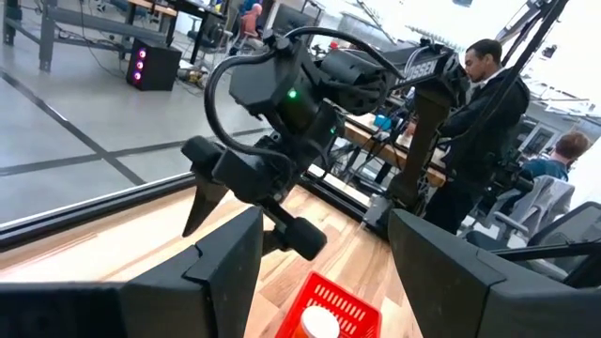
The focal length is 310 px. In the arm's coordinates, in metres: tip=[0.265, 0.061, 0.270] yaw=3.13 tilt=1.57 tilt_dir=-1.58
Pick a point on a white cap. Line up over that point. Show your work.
White cap: at (317, 319)
Spot straight below the gripper: below the image
Offset right in the image ~ 0.097 m
Offset up in the image ~ 0.171 m
Image right, in the arm's axes = (cos(yaw), sin(yaw)) = (cos(3.13), sin(3.13)) = (-1.000, 0.012)
Image up, in the arm's axes = (-sin(yaw), cos(yaw)) = (-0.012, -1.000)
Move = offset right * image right + offset up * image up = 0.097 * (-1.000, 0.012) + 0.171 * (-0.012, -1.000) = (-0.099, -0.170) m
Goal = tip + move = (0.265, 0.061) + (-0.099, -0.170) = (0.166, -0.109) m
Length of the move = sqrt((-0.099)**2 + (-0.170)**2) = 0.197 m
Lined up already (within 0.02 m)? 0.197 >= 0.02, so no
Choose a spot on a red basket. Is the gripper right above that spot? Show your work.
Red basket: at (322, 294)
Spot straight below the gripper: below the image
Offset right in the image ~ 0.118 m
Offset up in the image ~ 0.244 m
Image right, in the arm's axes = (cos(yaw), sin(yaw)) = (cos(3.13), sin(3.13)) = (-1.000, 0.012)
Image up, in the arm's axes = (-sin(yaw), cos(yaw)) = (-0.012, -1.000)
Move = offset right * image right + offset up * image up = 0.118 * (-1.000, 0.012) + 0.244 * (-0.012, -1.000) = (-0.121, -0.243) m
Goal = tip + move = (0.265, 0.061) + (-0.121, -0.243) = (0.144, -0.182) m
Length of the move = sqrt((-0.121)**2 + (-0.243)**2) = 0.271 m
Lined up (within 0.02 m)? 0.271 >= 0.02, so no
